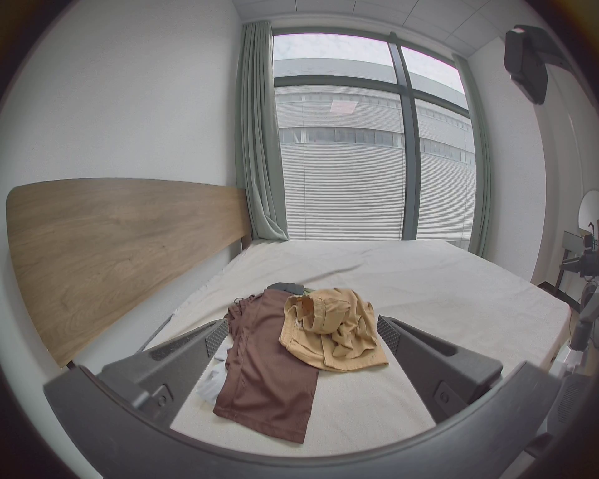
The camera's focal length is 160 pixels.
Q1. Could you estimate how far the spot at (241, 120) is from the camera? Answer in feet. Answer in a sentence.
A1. The distance from the camera to the spot at (241, 120) is 3.8 ft.

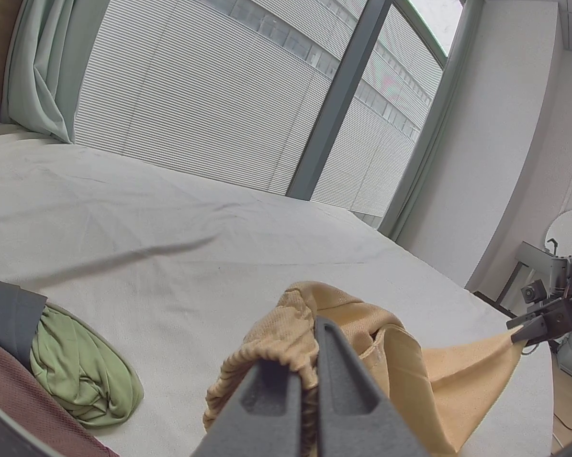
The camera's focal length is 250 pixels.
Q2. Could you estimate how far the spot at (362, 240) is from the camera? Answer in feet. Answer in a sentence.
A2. The distance from the camera to the spot at (362, 240) is 3.8 ft.

